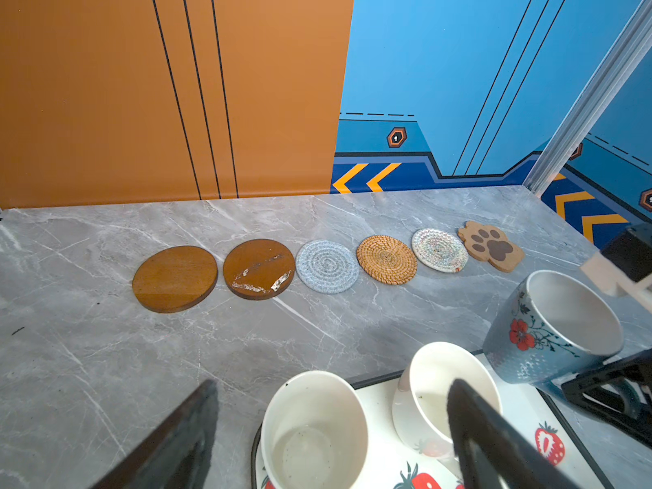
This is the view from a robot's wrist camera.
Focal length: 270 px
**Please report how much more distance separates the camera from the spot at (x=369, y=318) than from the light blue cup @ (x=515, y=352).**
14.2 cm

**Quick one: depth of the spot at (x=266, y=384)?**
33.0 cm

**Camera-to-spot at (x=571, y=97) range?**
61.3 cm

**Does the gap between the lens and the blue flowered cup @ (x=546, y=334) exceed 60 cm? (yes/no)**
No

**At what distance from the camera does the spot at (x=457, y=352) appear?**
26.8 cm

